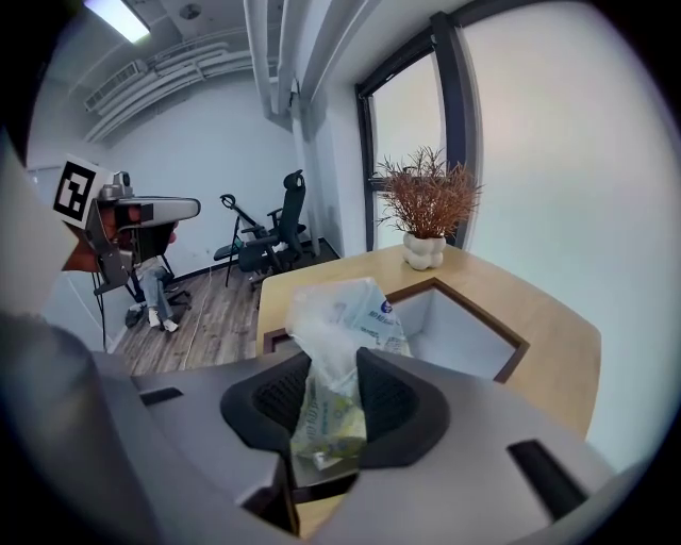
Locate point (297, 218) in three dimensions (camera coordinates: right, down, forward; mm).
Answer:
(-366, -462, 1358)

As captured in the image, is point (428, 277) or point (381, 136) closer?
point (428, 277)

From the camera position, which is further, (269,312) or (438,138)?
(438,138)

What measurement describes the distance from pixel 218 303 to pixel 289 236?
1.134m

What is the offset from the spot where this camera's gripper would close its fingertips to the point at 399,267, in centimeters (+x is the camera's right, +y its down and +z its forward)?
(16.4, -6.2, 29.6)

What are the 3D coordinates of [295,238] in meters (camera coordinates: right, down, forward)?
(-0.397, -0.292, 1.419)

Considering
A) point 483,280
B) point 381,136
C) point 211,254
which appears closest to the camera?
point 483,280

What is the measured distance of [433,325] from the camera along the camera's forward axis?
18.8 centimetres

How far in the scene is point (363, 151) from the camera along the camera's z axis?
119.5 centimetres

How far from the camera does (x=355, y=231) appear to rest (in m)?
1.568

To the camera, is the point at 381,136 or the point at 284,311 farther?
the point at 381,136

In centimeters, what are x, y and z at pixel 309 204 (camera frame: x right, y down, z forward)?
(-37.8, -83.9, 193.5)

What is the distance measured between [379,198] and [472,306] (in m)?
1.412

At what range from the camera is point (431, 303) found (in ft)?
0.601

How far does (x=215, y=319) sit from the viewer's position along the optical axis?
1.323 m

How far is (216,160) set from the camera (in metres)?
1.578

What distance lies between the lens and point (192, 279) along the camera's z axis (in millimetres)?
2086

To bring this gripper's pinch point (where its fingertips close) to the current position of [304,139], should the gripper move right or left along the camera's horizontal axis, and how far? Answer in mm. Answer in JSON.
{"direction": "left", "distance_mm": 445}

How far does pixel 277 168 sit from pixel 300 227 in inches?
36.97

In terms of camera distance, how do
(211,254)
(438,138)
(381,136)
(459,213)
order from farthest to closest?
(211,254) → (381,136) → (438,138) → (459,213)

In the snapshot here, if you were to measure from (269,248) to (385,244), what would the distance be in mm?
1034

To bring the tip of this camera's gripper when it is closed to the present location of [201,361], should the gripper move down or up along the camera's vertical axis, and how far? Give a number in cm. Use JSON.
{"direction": "down", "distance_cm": 65.4}

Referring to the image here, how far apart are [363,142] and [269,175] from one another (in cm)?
141.5

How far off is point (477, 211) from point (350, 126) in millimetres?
1180

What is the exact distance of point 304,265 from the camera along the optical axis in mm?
2062

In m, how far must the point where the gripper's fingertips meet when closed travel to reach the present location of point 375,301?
0.048

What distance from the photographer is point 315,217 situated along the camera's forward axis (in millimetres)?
2059
